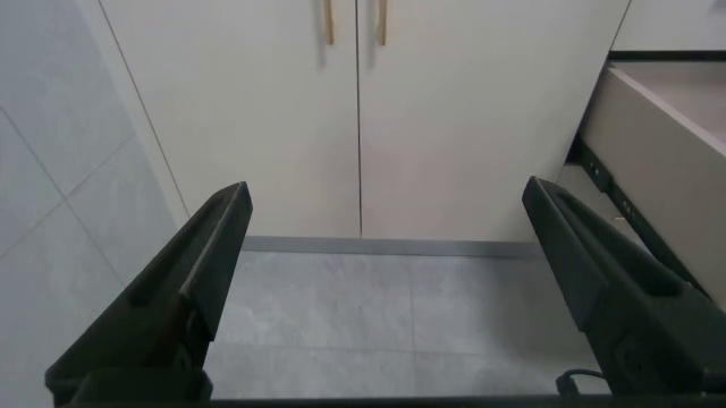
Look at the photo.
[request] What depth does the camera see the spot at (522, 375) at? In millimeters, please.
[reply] 762 millimeters.
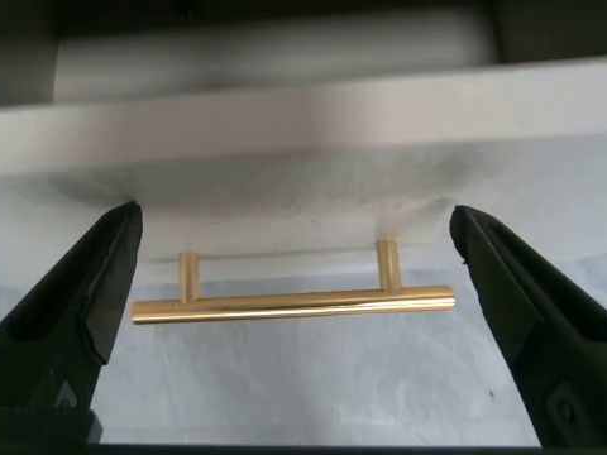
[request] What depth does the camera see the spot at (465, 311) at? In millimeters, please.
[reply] 624 millimeters.
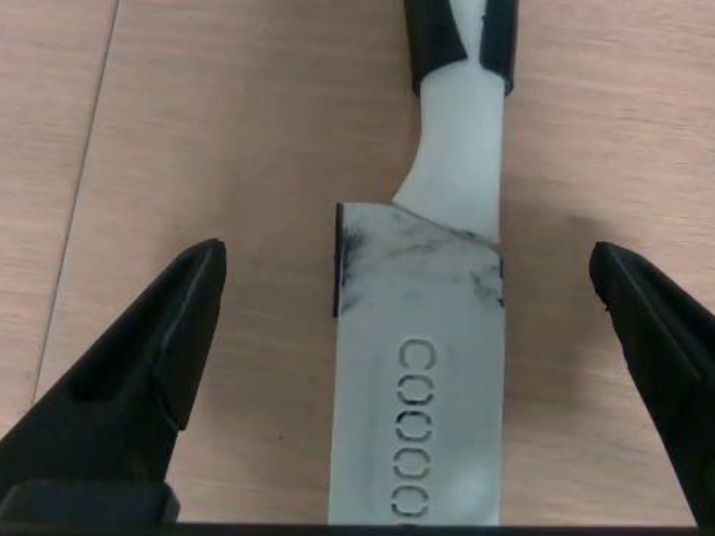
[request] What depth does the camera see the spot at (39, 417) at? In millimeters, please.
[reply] 75 millimeters.
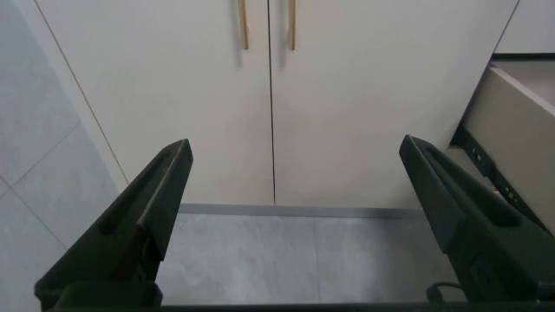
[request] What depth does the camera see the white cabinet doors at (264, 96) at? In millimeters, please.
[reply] 599 millimeters.
